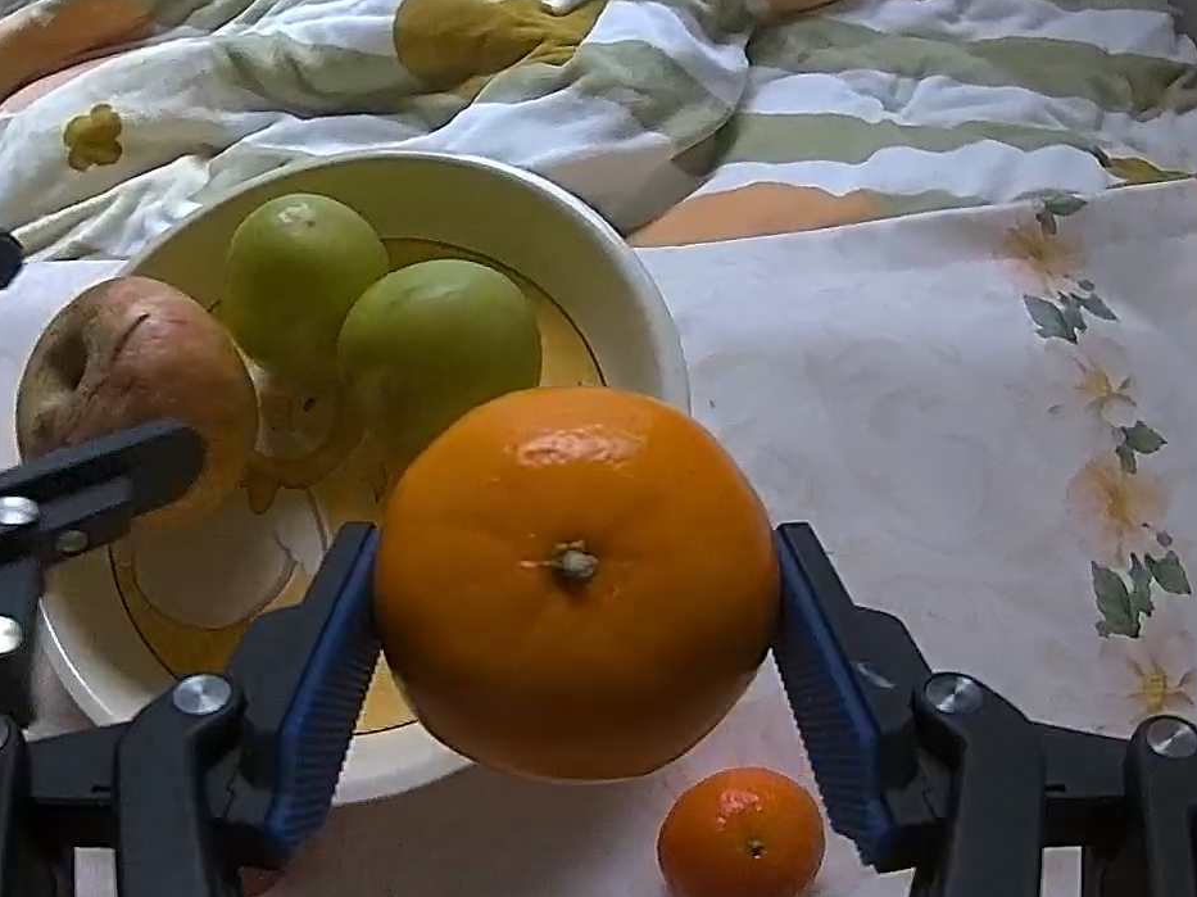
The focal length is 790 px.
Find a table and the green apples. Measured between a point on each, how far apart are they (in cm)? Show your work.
Table: at (957, 388), depth ≈ 22.1 cm
Green apples: at (375, 306), depth ≈ 19.4 cm
Difference across the image ≈ 16.9 cm
Depth difference = 22.1 − 19.4 = 2.7 cm
Total distance = √(difference across the image² + depth difference²) = √(16.9² + 2.7²) = 17.1 cm
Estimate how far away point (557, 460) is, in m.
0.098
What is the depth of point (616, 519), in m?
0.093
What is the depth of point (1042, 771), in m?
0.059
